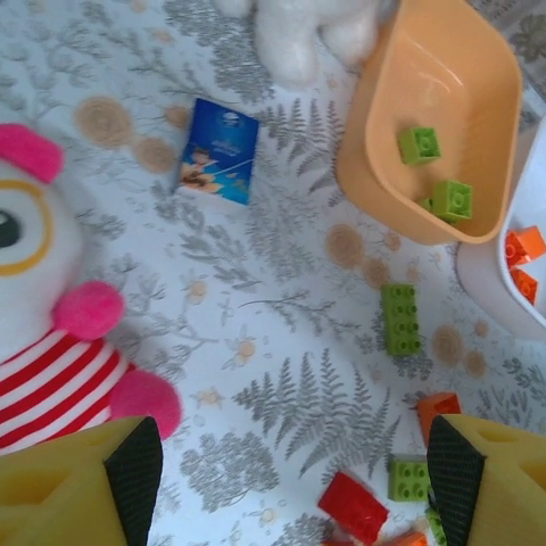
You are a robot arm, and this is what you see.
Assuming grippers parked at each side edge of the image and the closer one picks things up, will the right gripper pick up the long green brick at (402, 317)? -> yes
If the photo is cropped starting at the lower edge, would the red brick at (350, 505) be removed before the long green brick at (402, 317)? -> yes
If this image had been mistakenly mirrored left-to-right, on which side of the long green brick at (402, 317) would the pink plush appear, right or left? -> right
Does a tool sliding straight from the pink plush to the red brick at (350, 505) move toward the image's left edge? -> no
